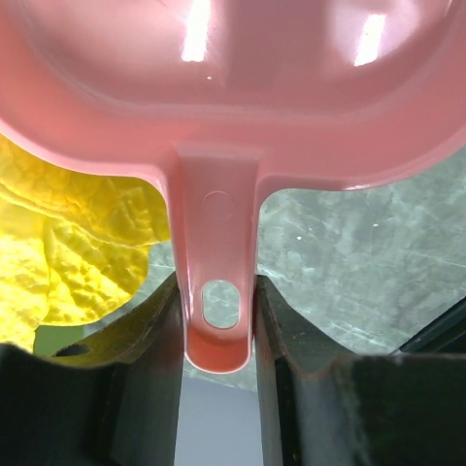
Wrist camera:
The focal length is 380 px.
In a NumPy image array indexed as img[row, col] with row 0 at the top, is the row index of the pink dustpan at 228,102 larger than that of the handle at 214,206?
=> no
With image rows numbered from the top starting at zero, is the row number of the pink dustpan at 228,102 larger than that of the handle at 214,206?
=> no
